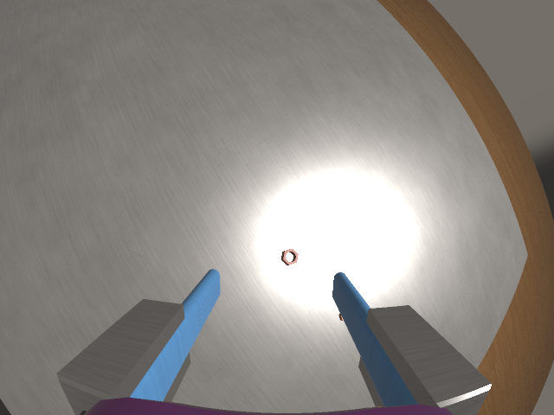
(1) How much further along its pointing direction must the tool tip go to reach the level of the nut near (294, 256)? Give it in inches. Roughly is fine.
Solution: Looks like 3 inches.
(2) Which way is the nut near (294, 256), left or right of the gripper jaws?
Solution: Should be right.
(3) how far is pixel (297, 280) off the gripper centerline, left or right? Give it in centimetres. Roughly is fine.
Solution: Estimate: 2 centimetres to the right.
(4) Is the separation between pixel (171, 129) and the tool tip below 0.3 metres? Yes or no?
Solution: Yes.
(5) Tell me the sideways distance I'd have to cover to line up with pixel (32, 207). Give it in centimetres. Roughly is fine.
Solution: Close to 22 centimetres to the left.
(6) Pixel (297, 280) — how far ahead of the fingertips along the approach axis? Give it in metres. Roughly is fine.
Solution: 0.07 metres forward.
